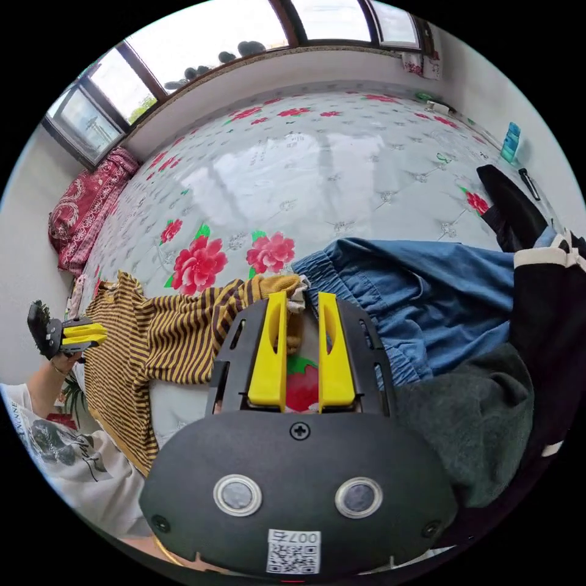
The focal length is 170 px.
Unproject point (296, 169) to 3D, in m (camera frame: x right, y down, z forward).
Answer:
(0.006, -0.226, 0.251)

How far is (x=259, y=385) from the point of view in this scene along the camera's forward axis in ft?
0.208

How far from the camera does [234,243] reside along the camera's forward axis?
9.09 inches

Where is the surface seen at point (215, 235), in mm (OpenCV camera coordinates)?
(-125, -100, 246)

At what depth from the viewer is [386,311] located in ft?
0.450

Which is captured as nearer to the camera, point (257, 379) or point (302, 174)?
point (257, 379)

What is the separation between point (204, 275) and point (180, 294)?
0.045 meters

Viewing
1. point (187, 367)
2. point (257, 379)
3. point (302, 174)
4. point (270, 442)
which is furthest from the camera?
point (302, 174)

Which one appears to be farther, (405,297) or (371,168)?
(371,168)

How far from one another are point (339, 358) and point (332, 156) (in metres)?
0.333

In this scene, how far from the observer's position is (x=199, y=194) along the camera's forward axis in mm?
305

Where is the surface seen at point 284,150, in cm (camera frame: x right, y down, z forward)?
(-1.9, -31.2, 28.2)

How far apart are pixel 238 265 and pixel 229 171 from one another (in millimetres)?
264

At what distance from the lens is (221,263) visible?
0.226 meters

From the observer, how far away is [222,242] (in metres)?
0.237

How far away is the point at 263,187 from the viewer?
0.256 meters

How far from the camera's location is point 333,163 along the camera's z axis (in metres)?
0.236

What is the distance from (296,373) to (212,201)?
0.331 metres

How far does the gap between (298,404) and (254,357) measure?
4.30 inches

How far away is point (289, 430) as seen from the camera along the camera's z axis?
0.146ft

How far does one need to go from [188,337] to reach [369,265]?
22.9 cm

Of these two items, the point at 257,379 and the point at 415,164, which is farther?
the point at 415,164

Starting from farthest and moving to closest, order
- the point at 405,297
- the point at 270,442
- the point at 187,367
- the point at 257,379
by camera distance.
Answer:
1. the point at 187,367
2. the point at 405,297
3. the point at 257,379
4. the point at 270,442
